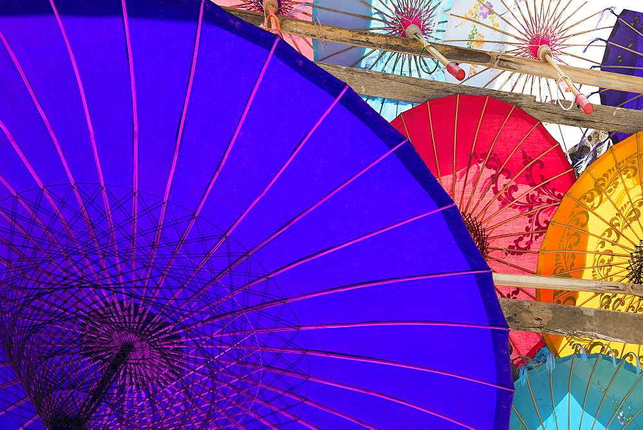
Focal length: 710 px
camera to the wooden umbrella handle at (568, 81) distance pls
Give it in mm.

approx. 1867 mm

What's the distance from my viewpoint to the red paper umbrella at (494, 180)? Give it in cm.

approx. 206.6 cm

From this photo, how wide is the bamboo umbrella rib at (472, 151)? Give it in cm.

approx. 0.4 cm

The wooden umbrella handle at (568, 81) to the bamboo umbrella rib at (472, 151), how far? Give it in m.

approx. 0.322 m

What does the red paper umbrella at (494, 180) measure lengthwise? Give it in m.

approx. 0.758 m

